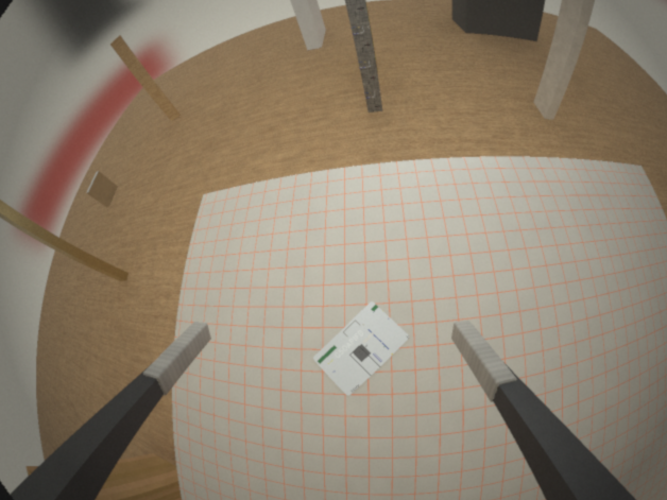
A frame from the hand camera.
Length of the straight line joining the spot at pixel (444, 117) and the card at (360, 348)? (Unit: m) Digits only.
1.55
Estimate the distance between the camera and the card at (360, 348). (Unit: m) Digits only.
0.25
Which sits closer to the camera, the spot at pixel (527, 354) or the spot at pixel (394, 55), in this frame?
spot at pixel (527, 354)
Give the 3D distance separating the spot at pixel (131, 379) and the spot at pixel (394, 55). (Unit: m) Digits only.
3.09
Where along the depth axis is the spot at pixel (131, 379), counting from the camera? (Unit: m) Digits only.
1.18
